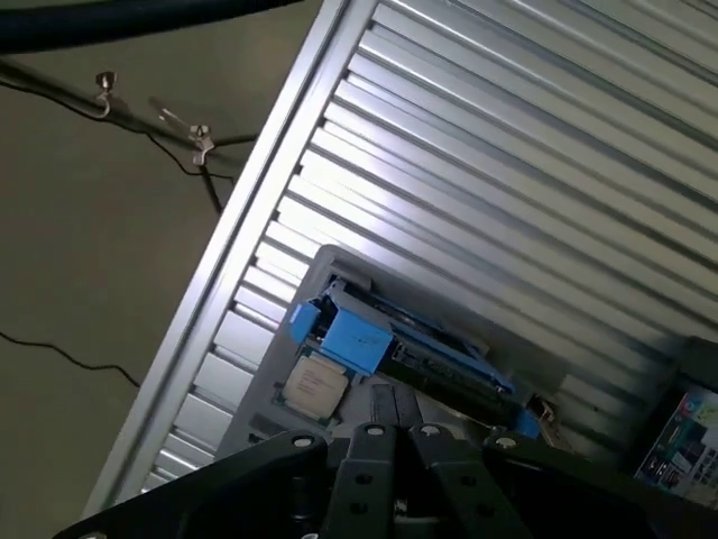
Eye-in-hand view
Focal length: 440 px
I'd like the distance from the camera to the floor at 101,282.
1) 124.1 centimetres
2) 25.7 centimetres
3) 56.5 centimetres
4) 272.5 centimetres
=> 1)
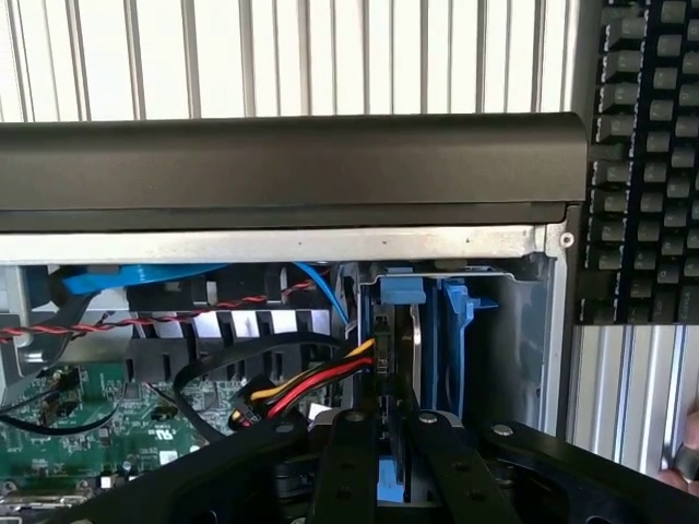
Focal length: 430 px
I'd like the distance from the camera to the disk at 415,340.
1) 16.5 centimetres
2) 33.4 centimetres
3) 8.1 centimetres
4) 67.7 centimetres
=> 1)
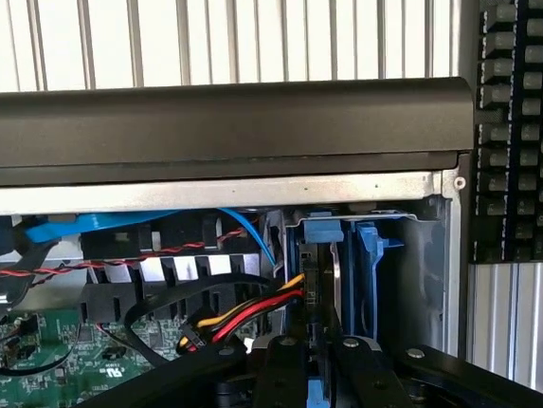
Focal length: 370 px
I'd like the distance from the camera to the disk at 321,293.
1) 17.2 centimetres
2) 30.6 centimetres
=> 1)
